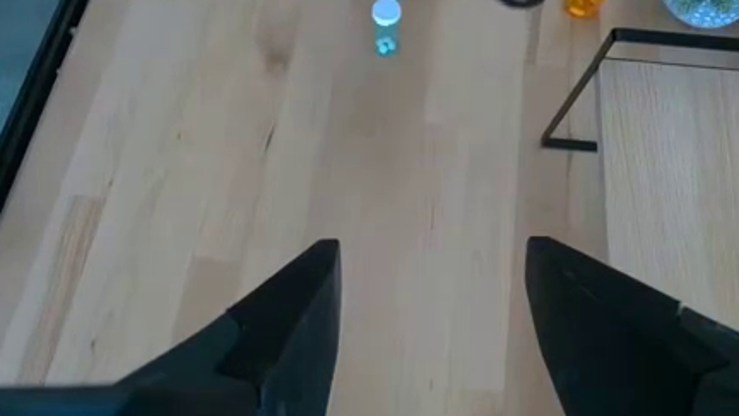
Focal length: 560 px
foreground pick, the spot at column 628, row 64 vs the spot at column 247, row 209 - The spot at column 628, row 64.
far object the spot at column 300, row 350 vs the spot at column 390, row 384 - The spot at column 390, row 384.
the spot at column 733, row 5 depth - 48 centimetres.
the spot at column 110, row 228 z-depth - 51 centimetres.
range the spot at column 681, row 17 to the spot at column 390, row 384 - 45 centimetres.
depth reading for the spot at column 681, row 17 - 53 centimetres.
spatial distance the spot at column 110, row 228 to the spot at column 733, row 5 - 60 centimetres.
